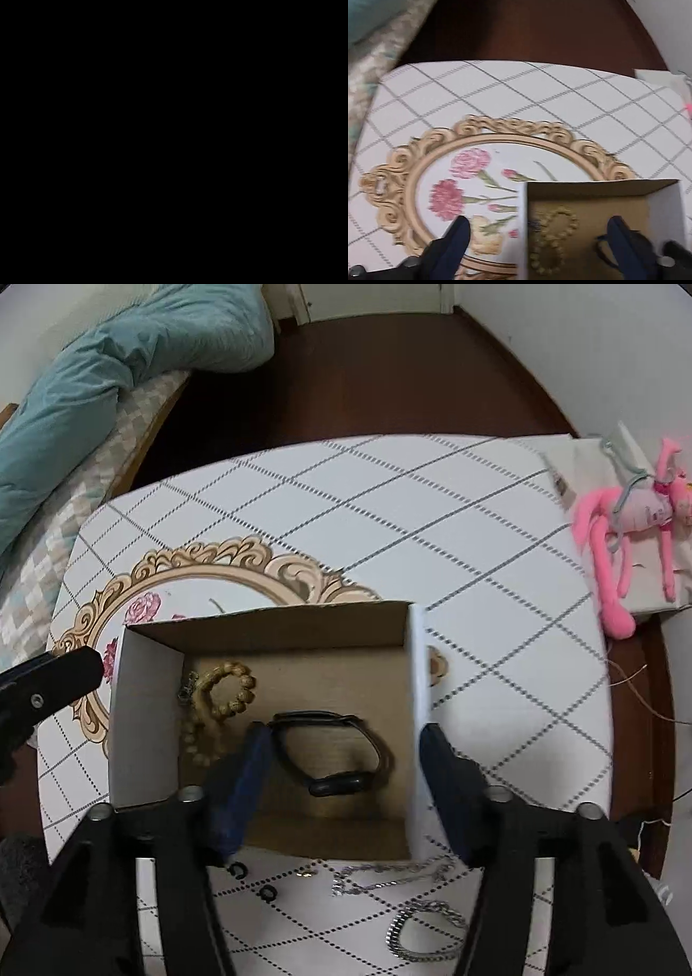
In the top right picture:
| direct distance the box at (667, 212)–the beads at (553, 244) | 142 mm |
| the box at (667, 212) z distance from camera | 195 mm |
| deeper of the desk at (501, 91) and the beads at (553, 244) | the desk |
